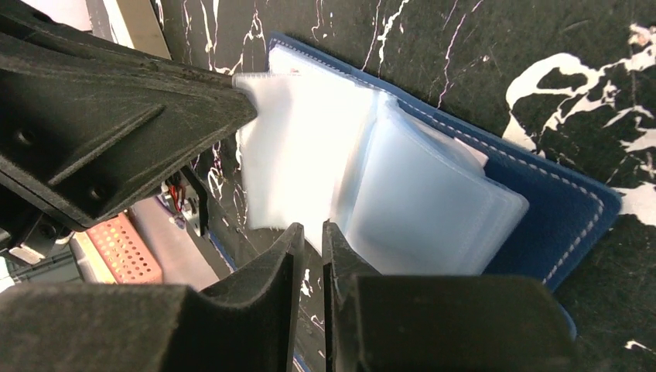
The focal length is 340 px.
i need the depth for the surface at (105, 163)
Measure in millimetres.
134 mm.

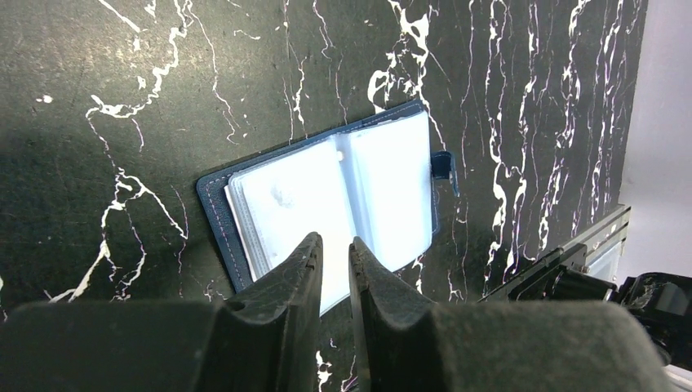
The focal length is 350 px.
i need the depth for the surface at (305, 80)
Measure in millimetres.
188 mm.

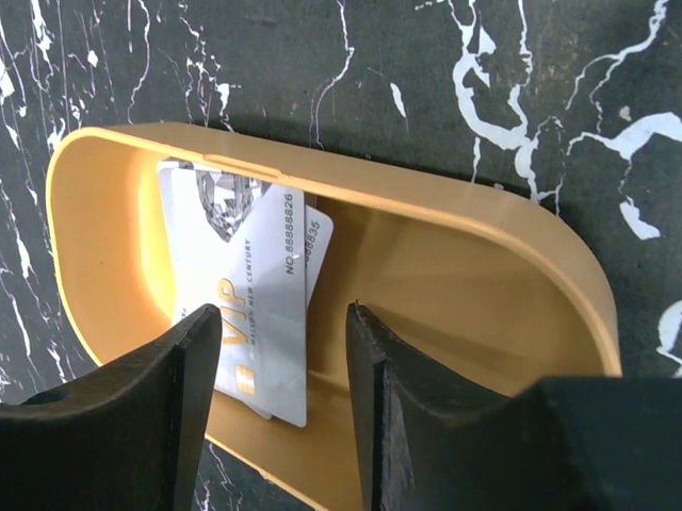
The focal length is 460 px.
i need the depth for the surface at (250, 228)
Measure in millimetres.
143 mm.

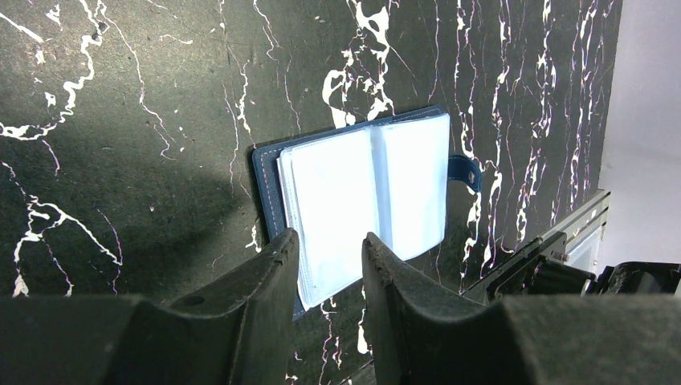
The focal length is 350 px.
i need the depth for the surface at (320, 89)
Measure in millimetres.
196 mm.

